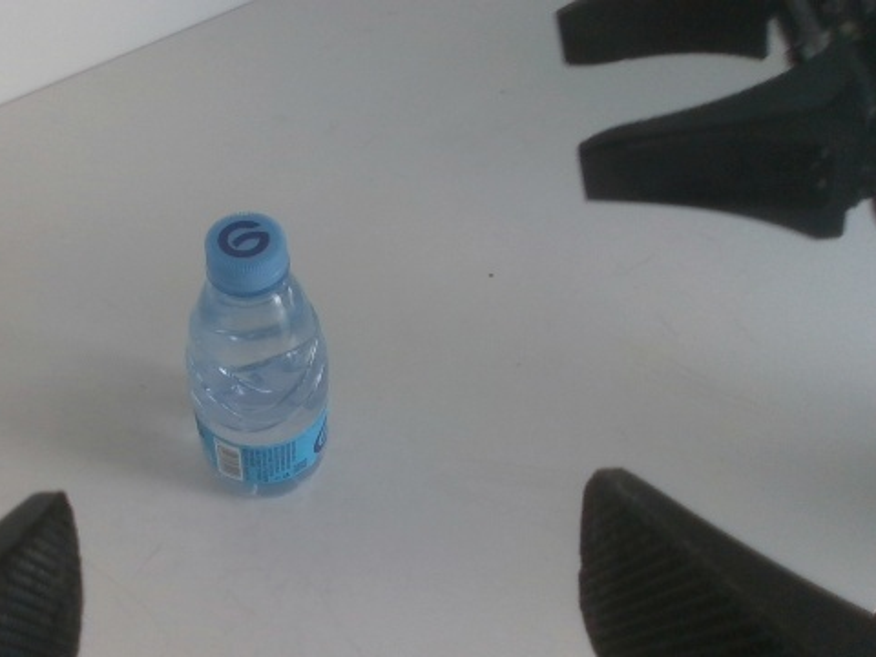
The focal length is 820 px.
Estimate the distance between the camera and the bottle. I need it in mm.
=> 338 millimetres.
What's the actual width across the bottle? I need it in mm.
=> 62 millimetres.
